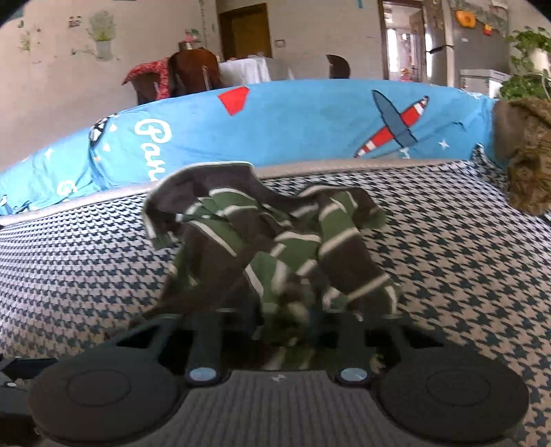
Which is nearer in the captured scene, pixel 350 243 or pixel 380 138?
pixel 350 243

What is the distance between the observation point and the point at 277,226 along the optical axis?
24.4cm

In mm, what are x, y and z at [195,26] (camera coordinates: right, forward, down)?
(-923, 2032, -2384)

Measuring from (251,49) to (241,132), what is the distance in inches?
158.92

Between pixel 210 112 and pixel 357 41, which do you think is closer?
pixel 210 112

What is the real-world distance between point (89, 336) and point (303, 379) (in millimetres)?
254

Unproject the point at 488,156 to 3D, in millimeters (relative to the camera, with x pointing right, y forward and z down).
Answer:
(452, 389, -177)

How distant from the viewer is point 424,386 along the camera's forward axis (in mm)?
46

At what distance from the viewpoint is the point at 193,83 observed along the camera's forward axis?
1298mm

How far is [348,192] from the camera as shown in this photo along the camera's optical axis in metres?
0.273

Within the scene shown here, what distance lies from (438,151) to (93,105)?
1.953 meters

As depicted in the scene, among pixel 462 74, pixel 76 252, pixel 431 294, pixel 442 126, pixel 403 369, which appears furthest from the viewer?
pixel 462 74

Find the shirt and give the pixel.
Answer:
(272, 247)

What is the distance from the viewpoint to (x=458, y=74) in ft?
4.011

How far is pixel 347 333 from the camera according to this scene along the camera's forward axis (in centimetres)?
7.7

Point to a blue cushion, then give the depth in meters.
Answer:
(310, 127), 0.435 meters

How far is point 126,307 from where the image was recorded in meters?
0.232

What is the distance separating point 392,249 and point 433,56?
2351mm

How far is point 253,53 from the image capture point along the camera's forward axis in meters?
3.317
